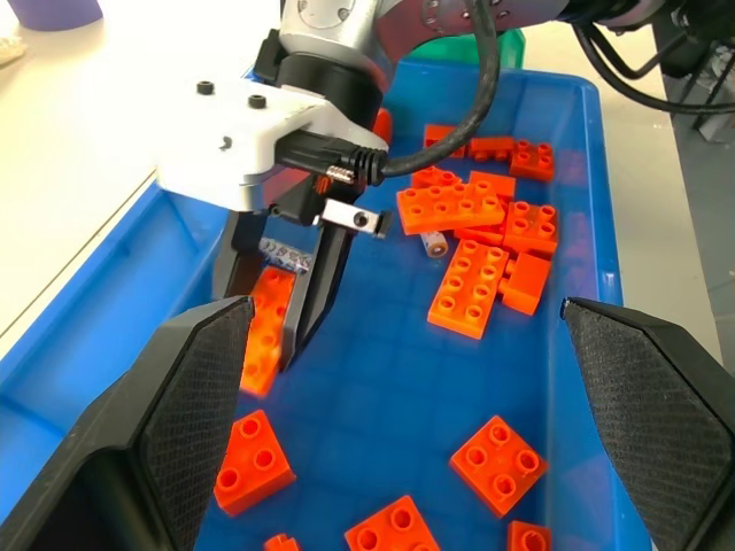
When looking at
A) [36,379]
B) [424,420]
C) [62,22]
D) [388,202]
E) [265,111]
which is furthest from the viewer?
[62,22]

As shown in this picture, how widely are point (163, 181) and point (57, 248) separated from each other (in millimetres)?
183

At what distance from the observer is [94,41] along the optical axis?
0.466 metres

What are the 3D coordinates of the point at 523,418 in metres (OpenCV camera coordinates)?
(0.072, 0.065, 0.208)

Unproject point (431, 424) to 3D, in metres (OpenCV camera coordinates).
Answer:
(0.030, 0.067, 0.207)

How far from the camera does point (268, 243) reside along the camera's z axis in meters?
0.252

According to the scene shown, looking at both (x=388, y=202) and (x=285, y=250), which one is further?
(x=388, y=202)

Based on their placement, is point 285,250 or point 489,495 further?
point 285,250

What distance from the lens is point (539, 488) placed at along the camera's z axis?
0.186 meters

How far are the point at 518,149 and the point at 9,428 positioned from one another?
32.1 centimetres

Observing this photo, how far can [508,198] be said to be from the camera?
0.927 feet

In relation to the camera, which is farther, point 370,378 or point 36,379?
point 370,378

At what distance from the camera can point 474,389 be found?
0.217 meters

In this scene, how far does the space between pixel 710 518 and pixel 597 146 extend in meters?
0.238

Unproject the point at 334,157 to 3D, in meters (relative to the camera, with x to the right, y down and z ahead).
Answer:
(-0.010, -0.038, 0.141)

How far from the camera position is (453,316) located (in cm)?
23.3

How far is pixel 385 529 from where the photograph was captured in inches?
6.79

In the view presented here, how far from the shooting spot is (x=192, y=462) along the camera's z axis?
0.224 feet

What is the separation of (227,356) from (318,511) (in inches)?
5.10

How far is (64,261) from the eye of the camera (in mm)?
270

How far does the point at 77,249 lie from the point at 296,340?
0.166m

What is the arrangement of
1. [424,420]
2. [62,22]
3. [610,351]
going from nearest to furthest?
[610,351] < [424,420] < [62,22]

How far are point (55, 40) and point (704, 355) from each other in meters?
0.611
